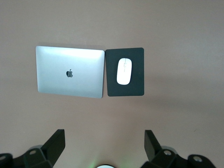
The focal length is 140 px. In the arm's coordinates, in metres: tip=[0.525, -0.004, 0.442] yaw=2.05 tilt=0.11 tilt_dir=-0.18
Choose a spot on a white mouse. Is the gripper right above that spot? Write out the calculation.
White mouse: at (124, 71)
Where the gripper would land: (117, 82)
Offset right in the image ≈ 0.028 m
Offset up in the image ≈ 0.047 m
Image right, in the arm's axes = (cos(yaw), sin(yaw)) = (cos(2.05), sin(2.05)) = (-0.461, 0.887)
Image up, in the arm's axes = (-sin(yaw), cos(yaw)) = (-0.887, -0.461)
Move = offset right * image right + offset up * image up = 0.028 * (-0.461, 0.887) + 0.047 * (-0.887, -0.461) = (-0.055, 0.003) m
Goal = tip + move = (0.525, -0.004) + (-0.055, 0.003) = (0.470, -0.001) m
Distance to move = sqrt((-0.055)^2 + 0.003^2) = 0.055 m
Lined up (within 0.02 m)? 0.055 >= 0.02, so no
